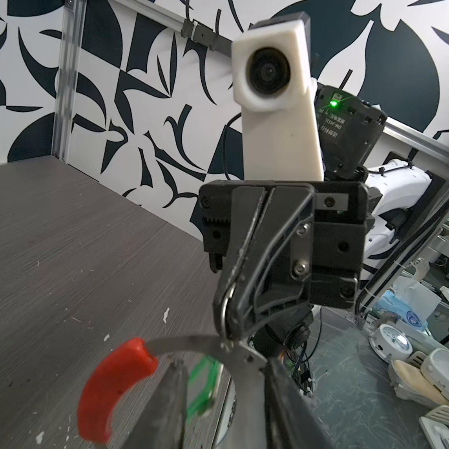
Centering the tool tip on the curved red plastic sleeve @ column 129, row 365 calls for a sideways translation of 4 cm left.
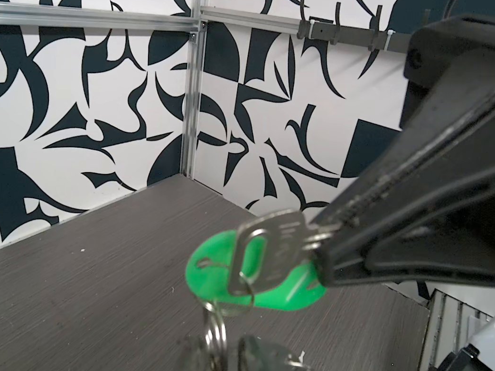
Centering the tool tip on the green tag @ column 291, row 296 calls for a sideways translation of 2 cm right.
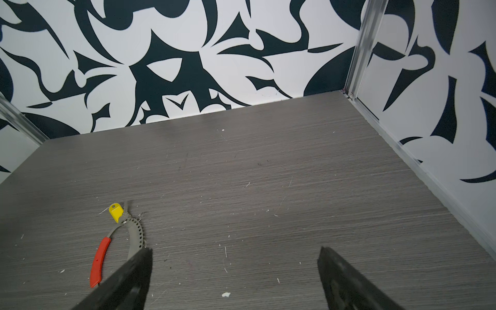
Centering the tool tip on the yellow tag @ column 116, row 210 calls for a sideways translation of 26 cm left.
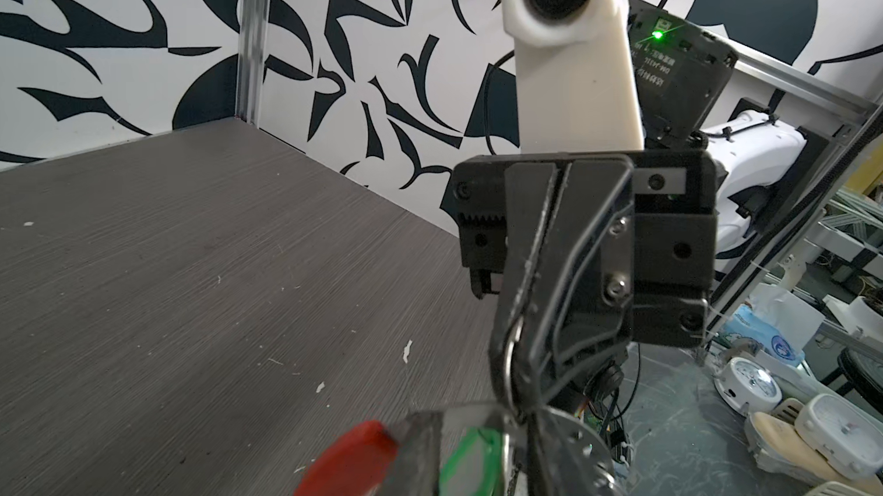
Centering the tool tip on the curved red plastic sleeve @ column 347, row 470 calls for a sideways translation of 3 cm left.
